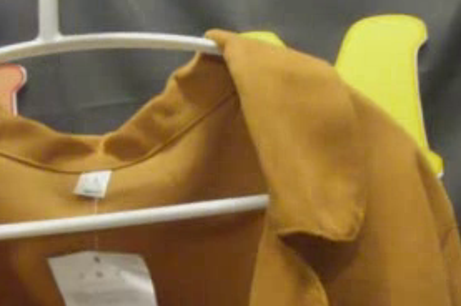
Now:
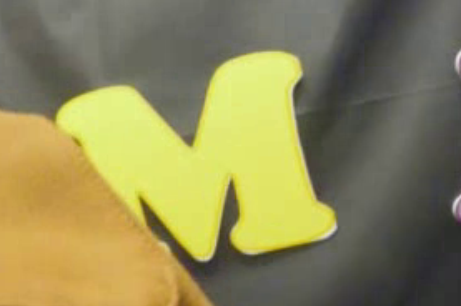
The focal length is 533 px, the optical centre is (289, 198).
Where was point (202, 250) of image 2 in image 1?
hidden
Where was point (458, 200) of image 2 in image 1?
out of view
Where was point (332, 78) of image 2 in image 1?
[451, 44]
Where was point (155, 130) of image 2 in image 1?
hidden
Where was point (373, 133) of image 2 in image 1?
out of view
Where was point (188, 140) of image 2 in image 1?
hidden
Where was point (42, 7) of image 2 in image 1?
out of view
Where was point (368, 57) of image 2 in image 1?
out of view
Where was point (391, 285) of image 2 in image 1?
out of view
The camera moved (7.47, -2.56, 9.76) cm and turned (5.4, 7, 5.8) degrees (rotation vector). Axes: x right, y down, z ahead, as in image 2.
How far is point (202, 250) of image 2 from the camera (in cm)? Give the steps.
Match in image 1: hidden, so can't triangulate
Depth: about 71.6 cm
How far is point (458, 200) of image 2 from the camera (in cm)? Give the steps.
Match in image 1: out of view, so can't triangulate
Depth: about 75.8 cm
